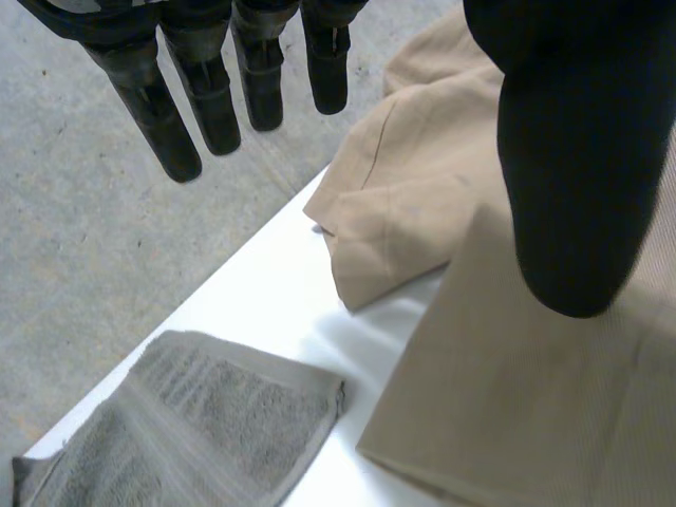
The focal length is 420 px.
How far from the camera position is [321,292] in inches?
12.70

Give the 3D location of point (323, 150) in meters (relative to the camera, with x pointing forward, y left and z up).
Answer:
(0.650, 0.024, 0.167)

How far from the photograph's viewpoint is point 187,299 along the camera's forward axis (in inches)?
23.37

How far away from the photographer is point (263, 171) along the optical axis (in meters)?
0.618

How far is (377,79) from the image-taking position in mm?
666

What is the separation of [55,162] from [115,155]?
6.8 cm

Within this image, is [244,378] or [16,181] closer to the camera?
[244,378]

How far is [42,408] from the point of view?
548 mm

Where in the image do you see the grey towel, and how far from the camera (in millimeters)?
(202,424), 258 millimeters

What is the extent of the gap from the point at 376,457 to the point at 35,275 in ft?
1.749

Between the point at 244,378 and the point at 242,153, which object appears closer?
the point at 244,378

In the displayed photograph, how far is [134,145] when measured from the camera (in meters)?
0.543

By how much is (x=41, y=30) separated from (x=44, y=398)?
1.520 ft

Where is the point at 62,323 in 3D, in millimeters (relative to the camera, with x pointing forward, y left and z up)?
(543, 365, -88)

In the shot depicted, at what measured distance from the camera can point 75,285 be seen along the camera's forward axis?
21.33 inches

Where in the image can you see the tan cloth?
(507,401)

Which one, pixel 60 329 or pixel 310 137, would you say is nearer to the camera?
pixel 60 329

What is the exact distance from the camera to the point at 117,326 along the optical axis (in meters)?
0.570

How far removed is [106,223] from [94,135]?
11.2cm
